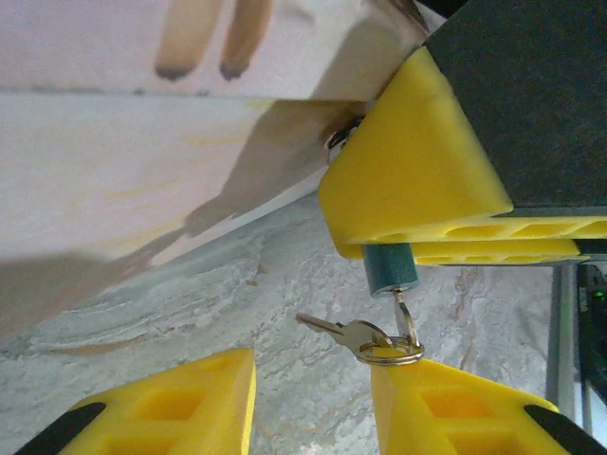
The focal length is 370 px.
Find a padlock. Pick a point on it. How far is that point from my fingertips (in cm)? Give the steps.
Where the fingertips would meet: at (313, 368), depth: about 9.3 cm
Padlock: at (389, 268), depth: about 9.2 cm
Ahead = object depth - fingertip depth = 9.2 - 9.3 = -0.1 cm
Right of the fingertips: about 1.9 cm
Down from the fingertips: about -2.5 cm
Distance = sqrt(ahead^2 + right^2 + down^2) = sqrt((-0.1)^2 + 1.9^2 + (-2.5)^2) = 3.1 cm
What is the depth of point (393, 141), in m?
0.079
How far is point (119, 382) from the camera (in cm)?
10.0
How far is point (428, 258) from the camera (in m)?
0.104
